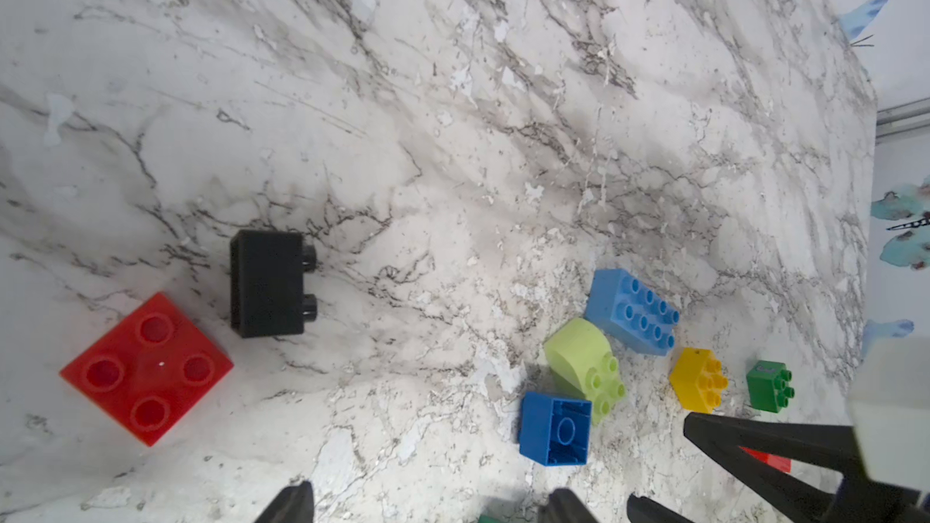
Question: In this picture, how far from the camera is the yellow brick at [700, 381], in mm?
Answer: I'd estimate 286 millimetres.

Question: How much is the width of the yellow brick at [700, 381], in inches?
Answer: Approximately 1.5 inches.

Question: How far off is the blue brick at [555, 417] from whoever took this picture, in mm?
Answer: 209 millimetres or so.

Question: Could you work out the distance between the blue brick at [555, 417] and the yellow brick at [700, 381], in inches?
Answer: Looks like 6.0 inches.

